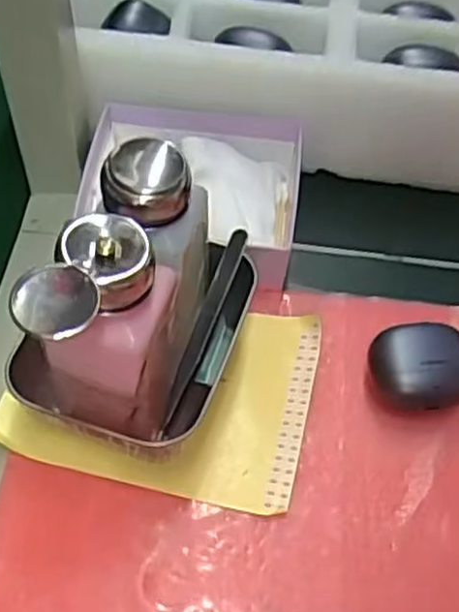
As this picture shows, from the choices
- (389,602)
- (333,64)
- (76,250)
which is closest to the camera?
(76,250)

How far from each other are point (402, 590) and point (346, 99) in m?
0.299

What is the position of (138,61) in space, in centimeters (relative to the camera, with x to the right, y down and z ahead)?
(-5.8, -15.2, 48.5)

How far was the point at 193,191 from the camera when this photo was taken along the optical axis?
0.351 metres

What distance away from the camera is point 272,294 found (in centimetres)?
45.6

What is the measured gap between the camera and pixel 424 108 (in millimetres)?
483

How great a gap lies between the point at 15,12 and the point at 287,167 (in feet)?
0.634

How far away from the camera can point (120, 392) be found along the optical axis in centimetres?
33.1

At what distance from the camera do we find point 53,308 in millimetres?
276

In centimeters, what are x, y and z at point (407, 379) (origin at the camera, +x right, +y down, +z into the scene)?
(9.6, 4.1, 39.7)

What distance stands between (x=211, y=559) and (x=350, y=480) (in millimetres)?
87

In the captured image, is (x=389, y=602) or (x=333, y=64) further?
(x=333, y=64)

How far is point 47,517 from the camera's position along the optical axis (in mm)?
357

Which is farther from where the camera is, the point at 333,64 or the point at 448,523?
the point at 333,64

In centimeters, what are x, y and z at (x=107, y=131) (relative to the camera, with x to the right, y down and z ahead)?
(-8.3, -11.4, 50.4)

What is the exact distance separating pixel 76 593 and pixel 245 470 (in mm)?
108

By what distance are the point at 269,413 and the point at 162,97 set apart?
0.743 ft

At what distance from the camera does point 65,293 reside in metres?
0.278

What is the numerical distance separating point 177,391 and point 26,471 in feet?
0.299

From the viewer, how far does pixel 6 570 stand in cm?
33.9

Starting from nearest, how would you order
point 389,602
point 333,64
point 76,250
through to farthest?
point 76,250 < point 389,602 < point 333,64

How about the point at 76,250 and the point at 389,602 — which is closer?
the point at 76,250

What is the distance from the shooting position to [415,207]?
0.530 metres
